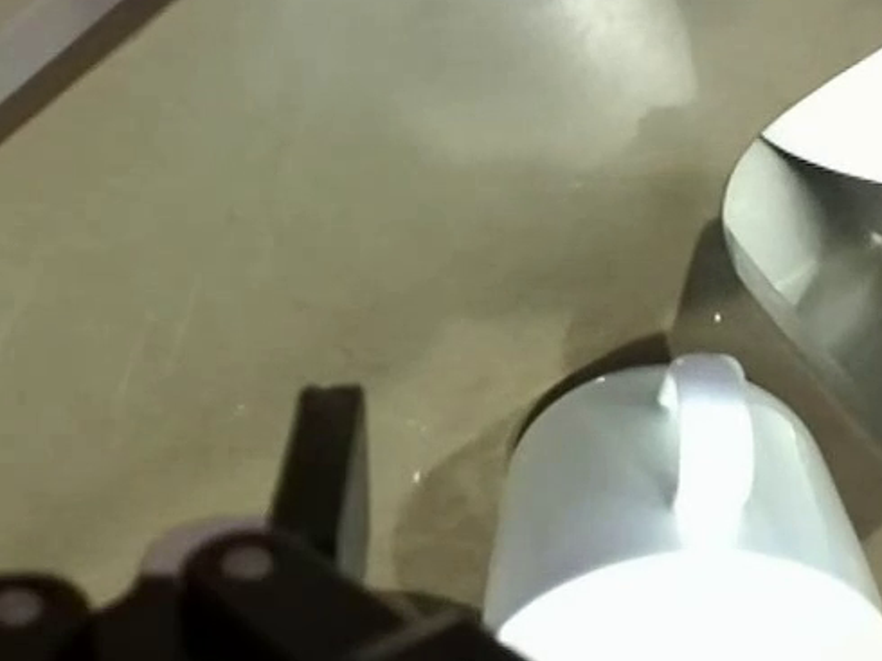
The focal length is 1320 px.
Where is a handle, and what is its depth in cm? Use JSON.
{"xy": [702, 391], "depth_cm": 24.5}
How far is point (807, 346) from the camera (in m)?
0.314
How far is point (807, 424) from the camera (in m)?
0.316
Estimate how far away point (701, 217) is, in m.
0.288
